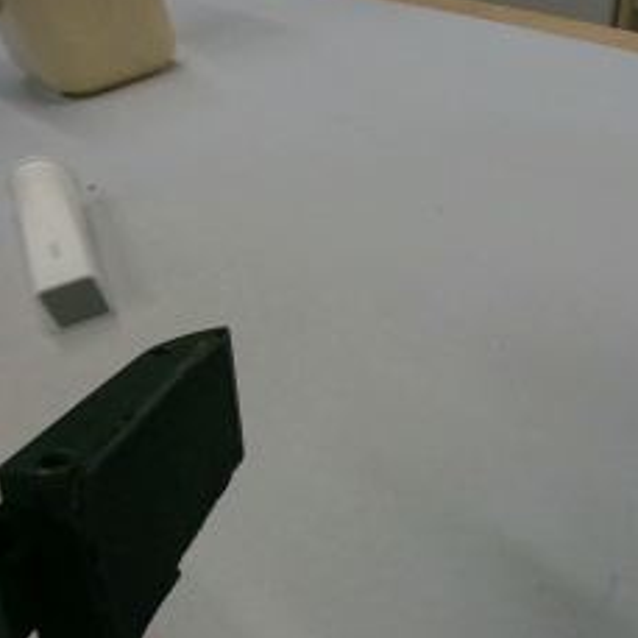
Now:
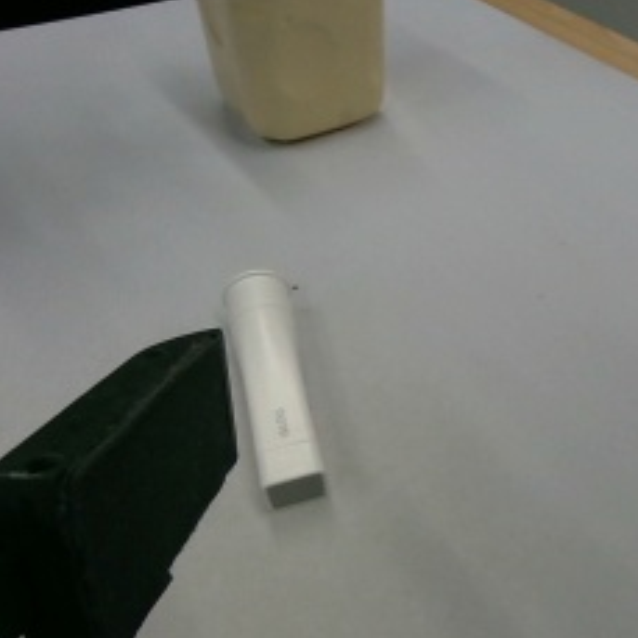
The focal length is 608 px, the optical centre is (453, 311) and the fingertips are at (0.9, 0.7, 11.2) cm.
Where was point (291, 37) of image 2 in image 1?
out of view
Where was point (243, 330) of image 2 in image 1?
[25, 201]
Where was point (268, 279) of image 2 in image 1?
[50, 164]
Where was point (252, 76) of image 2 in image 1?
[34, 33]
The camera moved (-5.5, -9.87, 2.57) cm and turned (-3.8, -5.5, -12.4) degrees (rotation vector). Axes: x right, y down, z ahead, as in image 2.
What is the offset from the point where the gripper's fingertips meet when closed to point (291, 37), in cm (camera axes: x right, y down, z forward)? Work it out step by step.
In image 1: out of view, so can't triangulate
Depth ~ 29.4 cm
Right of the camera = (x - centre x) * depth / focal length = (291 - 453) * 29.4 / 608 = -7.8 cm
Down from the camera = (y - centre y) * depth / focal length = (37 - 311) * 29.4 / 608 = -13.2 cm
From the fingertips = (right, down, depth) - fingertips = (-7.8, -13.2, 29.4) - (0.9, 0.7, 11.2) = (-8.7, -13.9, 18.2) cm
Between the fingers? no
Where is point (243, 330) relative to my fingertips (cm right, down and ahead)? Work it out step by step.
In image 1: (25, 201)
Lens distortion: small
With the camera's turn undone = (25, 201) rotated by (3.8, 5.5, 12.4) degrees = (135, 86)
Shift in y = 86 - 330 = -244 px
Pixels from centre = 86 - 311 = -225 px
Depth = (focal length * move down - pixels from centre * move ahead) / shift = (608 * (-9.87) - (-225) * 2.57) / (-244) = (-6000.96 - (-578.25)) / (-244) = -5422.71 / (-244) = 22.2 cm
Right of the camera = (x - centre x) * depth / focal length = (243 - 453) * 22.2 / 608 = -7.7 cm
Down from the camera = (y - centre y) * depth / focal length = (330 - 311) * 22.2 / 608 = 0.7 cm
From the fingertips = (right, down, depth) - fingertips = (-7.7, 0.7, 22.2) - (0.9, 0.7, 11.2) = (-8.6, 0.0, 11.0) cm
Between the fingers? no
